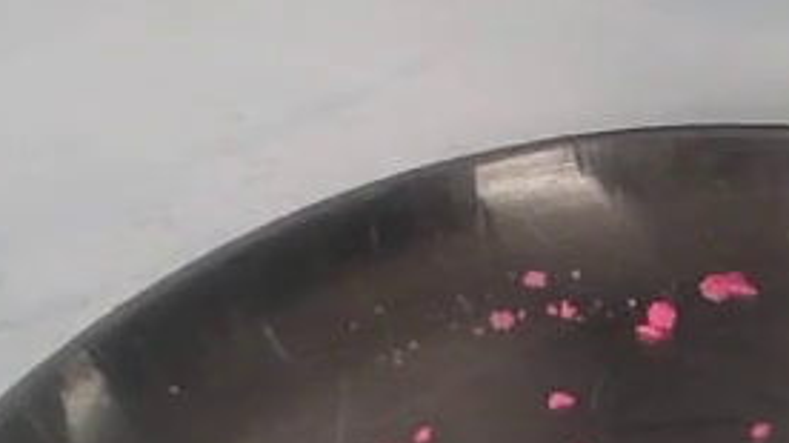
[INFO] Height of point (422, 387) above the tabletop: 0.0 in
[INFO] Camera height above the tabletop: 6.6 in
